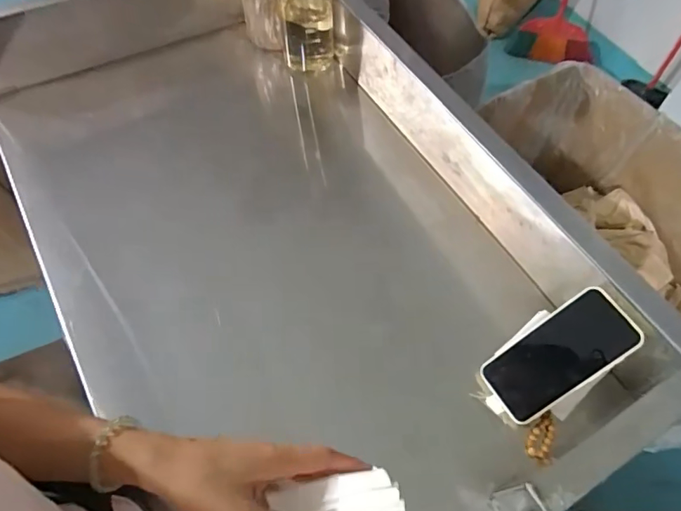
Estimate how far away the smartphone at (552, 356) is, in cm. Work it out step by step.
Edges: (501, 414), (623, 312)
True size across the line of sight ≈ 16.6 cm
Apparent size = sqrt((623 - 501)^2 + (414 - 312)^2) = 159 px
Focal length ≈ 470 px
Depth = focal length * true size / apparent size = 470 * 16.6 / 159 = 49.1 cm
